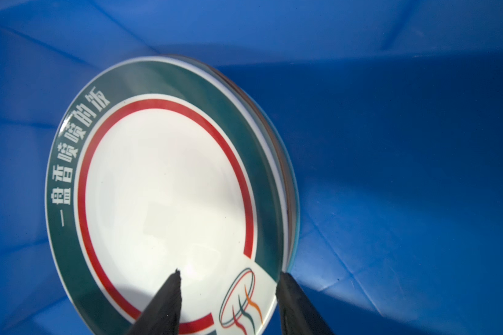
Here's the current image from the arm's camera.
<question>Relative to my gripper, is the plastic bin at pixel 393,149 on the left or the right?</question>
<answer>For alignment with the plastic bin at pixel 393,149, the direction of travel is right.</answer>
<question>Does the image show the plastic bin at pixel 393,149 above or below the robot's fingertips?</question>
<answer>The plastic bin at pixel 393,149 appears above the robot's fingertips in the image.</answer>
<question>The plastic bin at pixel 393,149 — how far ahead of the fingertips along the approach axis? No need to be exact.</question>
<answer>Projected onto the approach axis, the distance from the fingertips to the plastic bin at pixel 393,149 comes to 6 cm.</answer>
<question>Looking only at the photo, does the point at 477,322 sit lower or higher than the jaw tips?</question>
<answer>The point at 477,322 is lower in the photo.</answer>
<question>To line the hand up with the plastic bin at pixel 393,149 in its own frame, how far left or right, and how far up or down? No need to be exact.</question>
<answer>In the tool frame, pointing the fingers straight at the plastic bin at pixel 393,149 calls for a shift of 10 cm to the right and 4 cm up.</answer>
